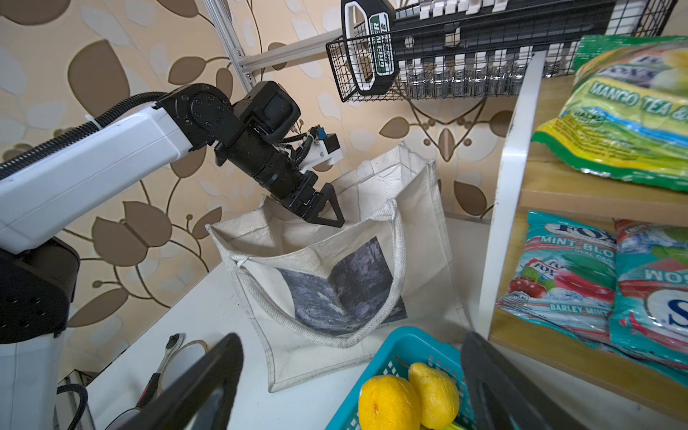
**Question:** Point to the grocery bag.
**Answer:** (334, 261)

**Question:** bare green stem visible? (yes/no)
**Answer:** No

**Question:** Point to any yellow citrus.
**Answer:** (387, 404)

